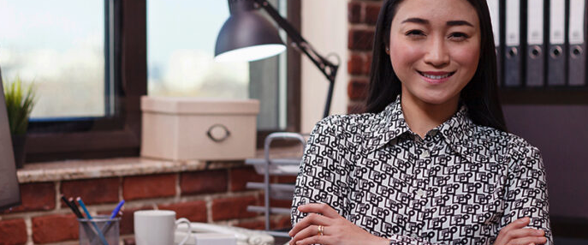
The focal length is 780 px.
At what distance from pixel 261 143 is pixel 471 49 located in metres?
1.32

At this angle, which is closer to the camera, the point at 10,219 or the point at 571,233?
the point at 10,219

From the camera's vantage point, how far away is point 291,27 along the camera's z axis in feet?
6.63

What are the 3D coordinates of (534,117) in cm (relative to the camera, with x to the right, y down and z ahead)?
(73, -1, 237)

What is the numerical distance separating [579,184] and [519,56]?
1.35 ft

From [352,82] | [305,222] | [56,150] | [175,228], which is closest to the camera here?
[305,222]

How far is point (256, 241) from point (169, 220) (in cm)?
21

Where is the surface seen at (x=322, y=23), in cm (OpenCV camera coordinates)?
(9, -33, 258)

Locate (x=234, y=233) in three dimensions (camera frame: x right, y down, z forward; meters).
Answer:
(-0.14, 0.25, 1.78)

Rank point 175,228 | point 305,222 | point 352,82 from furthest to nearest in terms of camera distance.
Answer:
point 352,82, point 175,228, point 305,222

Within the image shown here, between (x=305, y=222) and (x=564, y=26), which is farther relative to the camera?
(x=564, y=26)

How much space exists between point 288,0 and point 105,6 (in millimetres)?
666

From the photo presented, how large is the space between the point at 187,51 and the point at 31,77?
50cm

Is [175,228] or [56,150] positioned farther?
[56,150]

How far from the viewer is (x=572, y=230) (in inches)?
93.4

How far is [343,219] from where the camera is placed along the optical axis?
123 centimetres

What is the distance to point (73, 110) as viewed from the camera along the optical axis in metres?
2.15

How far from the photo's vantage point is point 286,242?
1847 mm

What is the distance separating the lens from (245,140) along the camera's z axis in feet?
7.23

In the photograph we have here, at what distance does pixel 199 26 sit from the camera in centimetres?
240

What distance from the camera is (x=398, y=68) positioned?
129cm

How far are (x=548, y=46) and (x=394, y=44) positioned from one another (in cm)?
113

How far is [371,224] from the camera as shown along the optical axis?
127 centimetres
